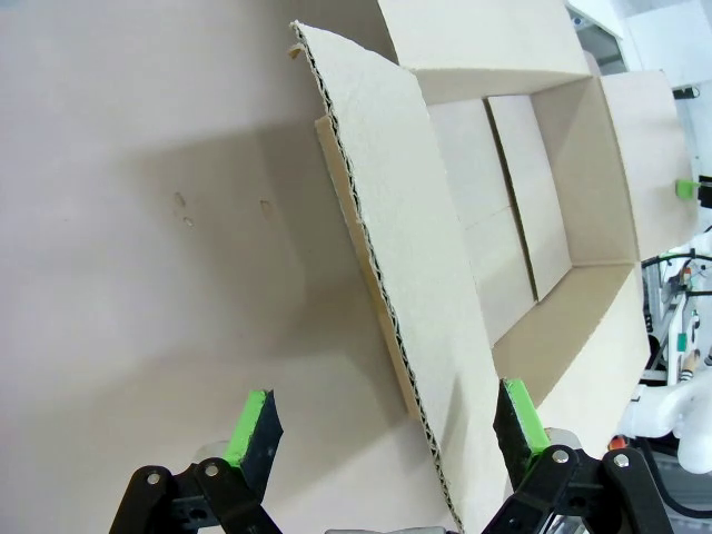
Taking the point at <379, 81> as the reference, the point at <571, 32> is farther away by 20.3 cm.
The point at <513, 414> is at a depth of 11.2 cm.
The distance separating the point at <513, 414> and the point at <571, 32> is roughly 45.8 cm.
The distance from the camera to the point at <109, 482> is 19.2 cm.
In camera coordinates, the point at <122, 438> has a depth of 20.1 cm.
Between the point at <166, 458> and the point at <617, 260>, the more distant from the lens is the point at <617, 260>.
